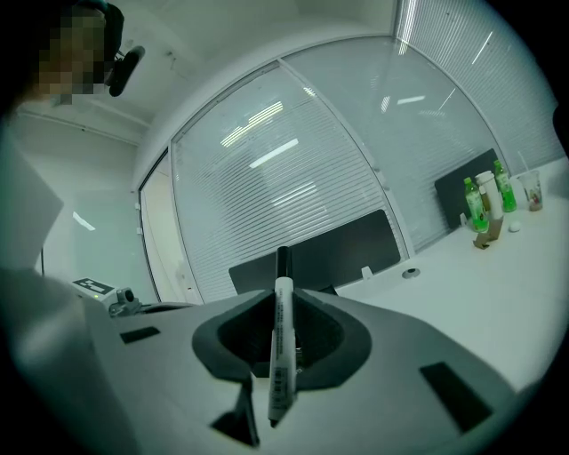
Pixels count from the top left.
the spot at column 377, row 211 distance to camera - 47.8 cm
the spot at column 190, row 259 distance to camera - 83.7 cm
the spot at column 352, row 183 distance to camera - 54.2 cm
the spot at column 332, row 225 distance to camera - 57.0 cm
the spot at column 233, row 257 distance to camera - 72.5 cm
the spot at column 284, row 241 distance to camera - 63.7 cm
